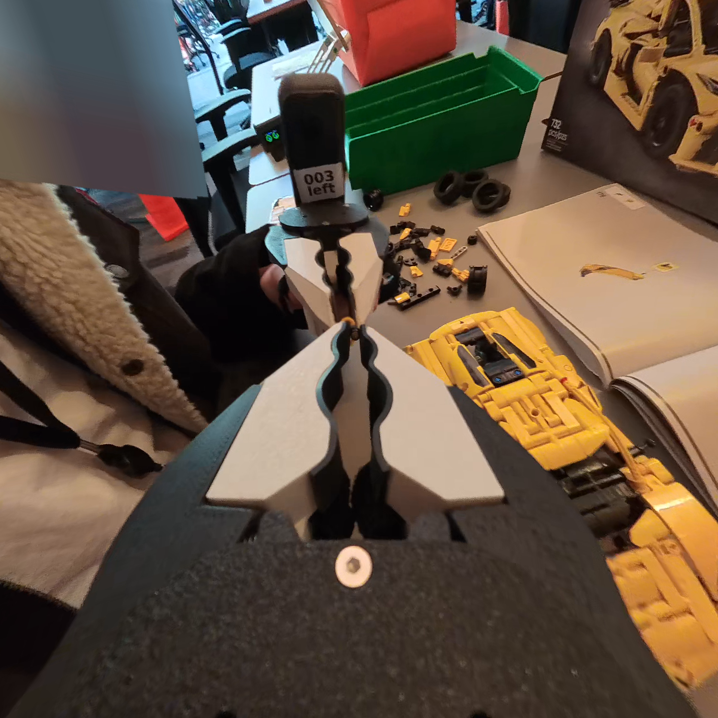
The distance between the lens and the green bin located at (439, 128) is 44.7 centimetres.
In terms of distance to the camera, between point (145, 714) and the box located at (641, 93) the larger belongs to the box located at (641, 93).
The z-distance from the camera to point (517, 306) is 34.2 centimetres.
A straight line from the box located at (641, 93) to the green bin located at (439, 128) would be 23.2 centimetres long.
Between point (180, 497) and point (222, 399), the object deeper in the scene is point (222, 399).
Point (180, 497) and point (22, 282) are 21.7 centimetres apart.
